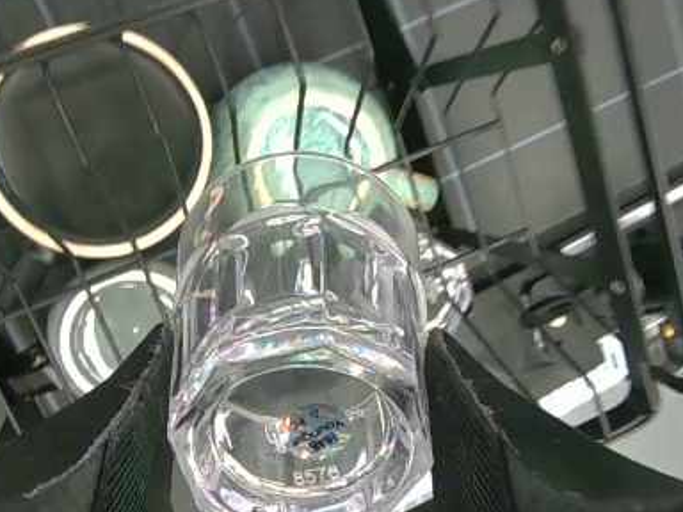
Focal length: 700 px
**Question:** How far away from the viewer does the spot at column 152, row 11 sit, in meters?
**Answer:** roughly 0.205 meters

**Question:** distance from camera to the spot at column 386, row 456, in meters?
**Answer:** roughly 0.085 meters

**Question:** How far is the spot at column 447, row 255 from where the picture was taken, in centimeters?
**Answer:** roughly 39.4 centimeters

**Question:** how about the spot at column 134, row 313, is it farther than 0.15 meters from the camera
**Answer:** yes

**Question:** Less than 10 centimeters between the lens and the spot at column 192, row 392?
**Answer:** no

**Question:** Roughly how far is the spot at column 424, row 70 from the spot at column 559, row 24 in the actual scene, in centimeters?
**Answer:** roughly 11.8 centimeters

